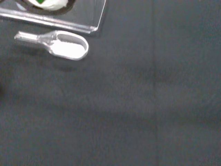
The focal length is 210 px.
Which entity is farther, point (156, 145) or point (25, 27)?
point (25, 27)

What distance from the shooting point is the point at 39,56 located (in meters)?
0.30

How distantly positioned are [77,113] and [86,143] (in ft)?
0.12

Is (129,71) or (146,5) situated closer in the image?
(129,71)

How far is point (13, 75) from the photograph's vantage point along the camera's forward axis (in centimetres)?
27.4

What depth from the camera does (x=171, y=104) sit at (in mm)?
283

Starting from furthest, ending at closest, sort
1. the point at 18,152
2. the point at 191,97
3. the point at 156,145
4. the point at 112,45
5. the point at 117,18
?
the point at 117,18 > the point at 112,45 > the point at 191,97 > the point at 156,145 > the point at 18,152

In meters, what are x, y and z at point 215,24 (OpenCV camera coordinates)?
(0.189, -0.108, 0.387)

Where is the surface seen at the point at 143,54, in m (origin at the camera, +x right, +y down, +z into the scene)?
(0.049, -0.044, 0.324)

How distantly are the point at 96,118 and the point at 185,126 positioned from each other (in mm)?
113

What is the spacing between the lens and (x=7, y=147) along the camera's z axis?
0.23m

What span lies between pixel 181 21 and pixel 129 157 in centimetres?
26.2

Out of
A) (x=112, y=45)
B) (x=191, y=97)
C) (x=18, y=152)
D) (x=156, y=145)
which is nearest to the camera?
(x=18, y=152)

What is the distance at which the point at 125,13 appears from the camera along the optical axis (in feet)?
1.21

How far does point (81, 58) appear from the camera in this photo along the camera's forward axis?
0.995ft

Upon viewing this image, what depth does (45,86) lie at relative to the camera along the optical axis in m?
0.27

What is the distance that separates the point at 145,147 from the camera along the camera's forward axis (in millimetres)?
247

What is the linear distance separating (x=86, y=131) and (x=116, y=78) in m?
0.09

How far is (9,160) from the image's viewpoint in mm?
220

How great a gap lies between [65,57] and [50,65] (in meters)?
0.03

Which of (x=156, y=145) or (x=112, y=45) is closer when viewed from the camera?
(x=156, y=145)

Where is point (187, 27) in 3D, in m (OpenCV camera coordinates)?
(0.133, -0.097, 0.371)

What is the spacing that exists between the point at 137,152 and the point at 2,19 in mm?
275
